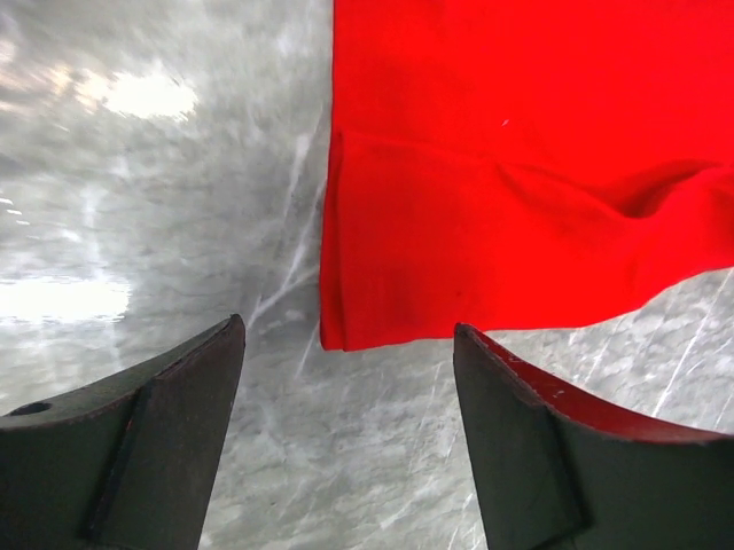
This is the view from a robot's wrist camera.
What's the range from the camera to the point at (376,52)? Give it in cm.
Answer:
18.3 centimeters.
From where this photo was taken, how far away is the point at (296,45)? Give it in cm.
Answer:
17.4 centimeters.
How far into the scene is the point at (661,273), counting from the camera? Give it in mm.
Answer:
268 millimeters.
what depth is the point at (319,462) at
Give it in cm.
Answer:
22.5 centimeters.
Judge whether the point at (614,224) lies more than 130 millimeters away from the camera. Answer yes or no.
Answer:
Yes.
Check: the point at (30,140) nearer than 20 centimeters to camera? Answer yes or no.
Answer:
Yes.
